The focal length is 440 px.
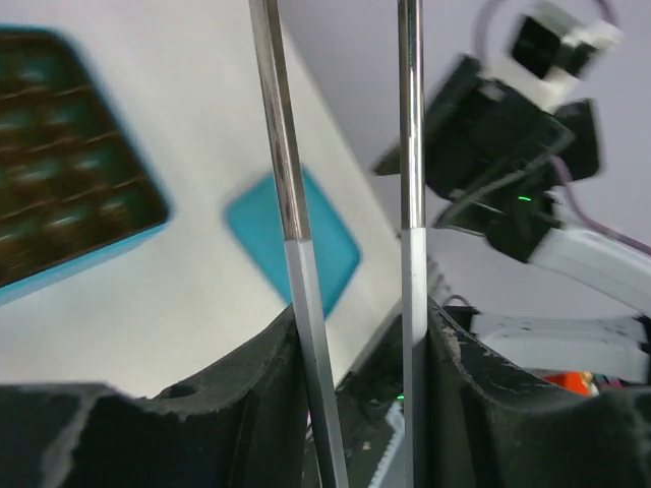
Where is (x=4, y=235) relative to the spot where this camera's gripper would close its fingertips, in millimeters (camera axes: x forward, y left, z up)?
(173, 232, 25)

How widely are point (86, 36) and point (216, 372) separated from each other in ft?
1.624

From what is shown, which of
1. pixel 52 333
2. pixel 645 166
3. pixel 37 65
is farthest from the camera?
pixel 645 166

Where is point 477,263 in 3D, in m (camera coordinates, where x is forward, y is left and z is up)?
(0.853, -0.305, -0.040)

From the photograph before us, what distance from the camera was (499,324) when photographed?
1.754ft

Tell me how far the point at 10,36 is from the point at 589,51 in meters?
0.427

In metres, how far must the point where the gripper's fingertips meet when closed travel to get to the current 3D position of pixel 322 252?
0.472

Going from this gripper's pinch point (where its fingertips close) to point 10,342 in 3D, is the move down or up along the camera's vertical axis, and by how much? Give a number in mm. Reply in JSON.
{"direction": "down", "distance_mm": 50}

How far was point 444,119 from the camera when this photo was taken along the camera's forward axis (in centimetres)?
33.5

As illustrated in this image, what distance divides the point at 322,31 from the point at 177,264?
58.0cm

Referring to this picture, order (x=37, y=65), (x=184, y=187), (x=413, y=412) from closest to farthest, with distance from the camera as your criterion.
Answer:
(x=413, y=412), (x=37, y=65), (x=184, y=187)

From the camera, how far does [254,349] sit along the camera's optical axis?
0.098 meters

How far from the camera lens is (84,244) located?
13.45 inches

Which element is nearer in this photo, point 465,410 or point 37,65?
point 465,410

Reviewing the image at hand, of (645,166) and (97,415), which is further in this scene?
(645,166)

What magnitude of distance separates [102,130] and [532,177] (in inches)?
14.05

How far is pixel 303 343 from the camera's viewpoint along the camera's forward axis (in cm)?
10.8

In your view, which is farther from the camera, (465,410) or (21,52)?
(21,52)

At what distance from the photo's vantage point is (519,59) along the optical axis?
0.324 meters

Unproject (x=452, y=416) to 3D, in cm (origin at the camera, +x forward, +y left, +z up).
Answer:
(7.6, -2.2, -3.1)

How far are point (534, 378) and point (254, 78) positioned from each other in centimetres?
64.3

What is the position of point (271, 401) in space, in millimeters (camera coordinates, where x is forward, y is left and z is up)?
(77, 9, -27)

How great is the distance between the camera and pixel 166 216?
1.298 ft

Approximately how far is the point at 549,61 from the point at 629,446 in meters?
0.349

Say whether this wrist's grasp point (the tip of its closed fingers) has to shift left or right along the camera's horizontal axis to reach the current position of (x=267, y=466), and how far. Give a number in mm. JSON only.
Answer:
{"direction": "left", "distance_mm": 23}

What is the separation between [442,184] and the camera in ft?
1.170

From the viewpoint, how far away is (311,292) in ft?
0.357
